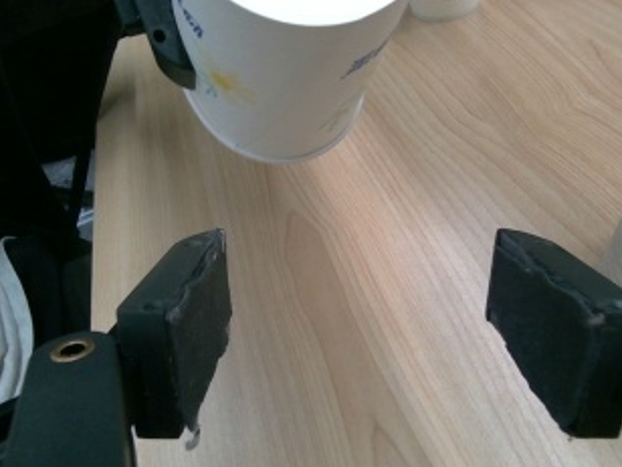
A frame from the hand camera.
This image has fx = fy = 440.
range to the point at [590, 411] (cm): 6.7
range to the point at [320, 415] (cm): 18.5
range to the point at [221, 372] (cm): 20.8
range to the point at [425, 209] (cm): 23.5
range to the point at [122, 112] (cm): 37.1
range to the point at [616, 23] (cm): 28.7
